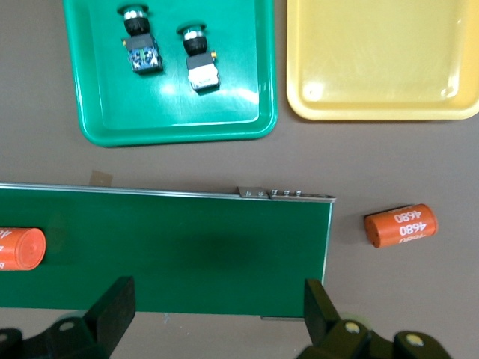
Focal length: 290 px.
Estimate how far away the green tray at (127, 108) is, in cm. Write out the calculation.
Real span ≈ 24.9 cm
Edges: (73, 73), (274, 67)
Span in the image = √((274 - 73)² + (73 - 67)²) = 201 px
Distance from the camera = focal length × real span / span in the image = 290 × 24.9 / 201 = 35.9 cm
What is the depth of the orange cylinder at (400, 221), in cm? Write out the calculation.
Real span ≈ 4.5 cm
Edges: (397, 209), (405, 241)
Span in the image = √((405 - 397)² + (241 - 209)²) = 33 px
Distance from the camera = focal length × real span / span in the image = 290 × 4.5 / 33 = 39.5 cm
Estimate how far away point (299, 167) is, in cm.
40.5
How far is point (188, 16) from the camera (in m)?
0.37
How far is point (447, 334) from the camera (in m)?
0.45
